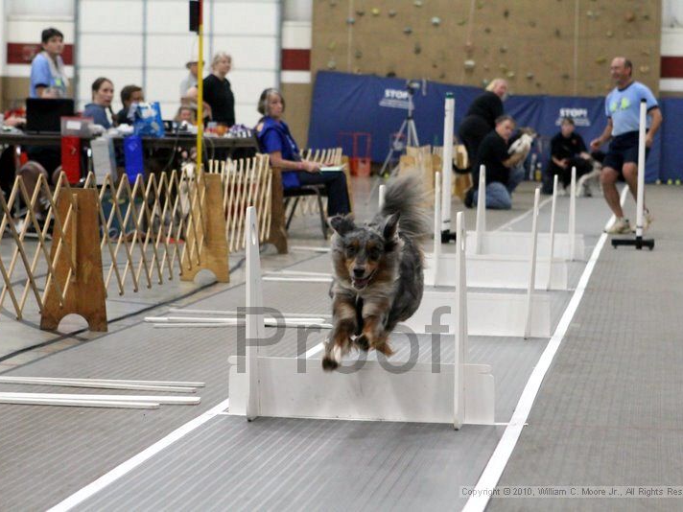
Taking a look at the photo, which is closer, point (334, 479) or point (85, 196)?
point (334, 479)

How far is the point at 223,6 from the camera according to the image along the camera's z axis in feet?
152

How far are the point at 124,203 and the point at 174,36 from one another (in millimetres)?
26543

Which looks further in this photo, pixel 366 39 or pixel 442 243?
pixel 366 39

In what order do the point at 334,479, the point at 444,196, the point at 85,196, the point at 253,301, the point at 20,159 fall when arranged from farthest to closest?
the point at 20,159 > the point at 444,196 > the point at 85,196 > the point at 253,301 > the point at 334,479

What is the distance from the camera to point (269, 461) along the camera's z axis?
24.3 ft

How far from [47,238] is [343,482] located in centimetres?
1353

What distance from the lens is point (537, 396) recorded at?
365 inches

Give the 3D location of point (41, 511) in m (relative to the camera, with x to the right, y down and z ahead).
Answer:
(-0.82, 0.70, 6.33)

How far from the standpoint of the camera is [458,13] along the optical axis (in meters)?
45.9

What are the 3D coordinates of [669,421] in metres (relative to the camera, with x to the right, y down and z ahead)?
(1.21, 0.61, 8.49)

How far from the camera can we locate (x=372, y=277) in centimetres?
870

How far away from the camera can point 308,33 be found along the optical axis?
4691 centimetres

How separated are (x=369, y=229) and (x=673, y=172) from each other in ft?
119

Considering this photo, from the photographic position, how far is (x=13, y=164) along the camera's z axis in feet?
72.0

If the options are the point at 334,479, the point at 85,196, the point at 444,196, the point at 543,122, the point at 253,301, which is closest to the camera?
the point at 334,479

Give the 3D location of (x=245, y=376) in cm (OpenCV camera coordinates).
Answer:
(-36, 44, 850)

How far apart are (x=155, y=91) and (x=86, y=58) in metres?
1.56

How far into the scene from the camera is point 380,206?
408 inches

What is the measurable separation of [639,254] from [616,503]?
13.5 metres

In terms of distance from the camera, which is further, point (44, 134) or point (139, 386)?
point (44, 134)

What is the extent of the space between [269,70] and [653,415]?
38.7 metres

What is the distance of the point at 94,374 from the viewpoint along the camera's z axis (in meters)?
9.98
